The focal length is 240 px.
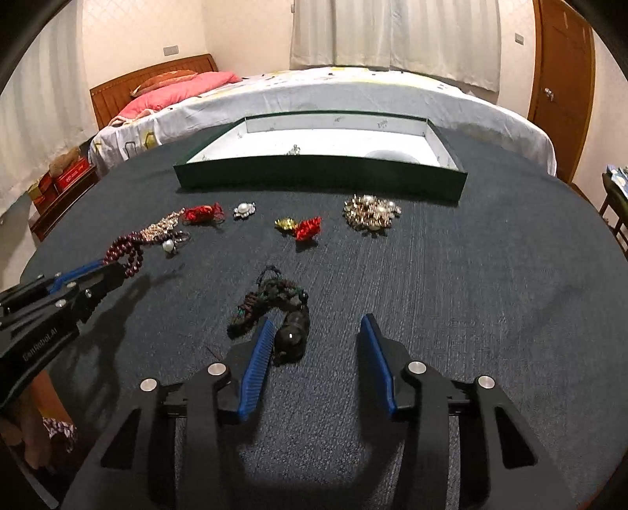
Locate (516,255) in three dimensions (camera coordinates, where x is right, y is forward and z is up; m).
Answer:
(0.173, 0.156, 0.007)

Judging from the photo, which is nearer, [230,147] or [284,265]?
[284,265]

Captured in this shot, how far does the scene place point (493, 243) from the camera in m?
0.167

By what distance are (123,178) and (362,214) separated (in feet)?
1.607

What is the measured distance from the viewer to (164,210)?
0.235 meters

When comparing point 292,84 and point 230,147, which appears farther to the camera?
point 292,84

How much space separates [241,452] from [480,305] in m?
0.164

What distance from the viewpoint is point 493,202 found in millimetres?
208

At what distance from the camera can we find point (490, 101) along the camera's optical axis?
4.019 feet

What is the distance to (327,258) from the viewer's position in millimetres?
168

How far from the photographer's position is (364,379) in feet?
0.362

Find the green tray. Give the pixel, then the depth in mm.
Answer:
(314, 173), 220 mm

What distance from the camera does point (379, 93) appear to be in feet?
1.532

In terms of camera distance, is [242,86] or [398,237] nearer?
[398,237]

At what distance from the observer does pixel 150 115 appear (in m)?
0.716

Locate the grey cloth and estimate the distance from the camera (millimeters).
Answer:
[471, 294], 137 millimeters

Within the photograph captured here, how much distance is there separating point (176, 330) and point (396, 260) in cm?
15.7

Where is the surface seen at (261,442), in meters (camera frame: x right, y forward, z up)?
(-0.027, 0.090, -0.086)

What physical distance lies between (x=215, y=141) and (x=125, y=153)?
92.5 cm
